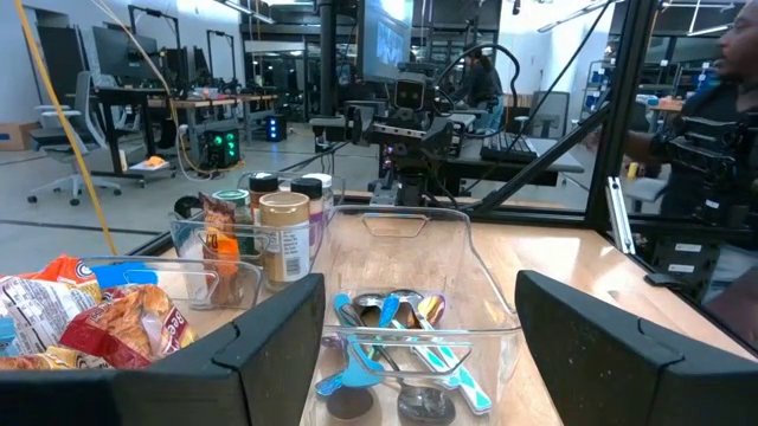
The end effector points straight at the snack packet near x=133, y=330 after shifting 0.156 m left and 0.083 m down.
I need to move sideways to line up with the black cap near x=306, y=185, and the move is 0.116 m left.
In this image, the depth of the black cap near x=306, y=185 is roughly 0.529 m.
The distance from the camera to the snack packet near x=133, y=330 is 0.223 m.
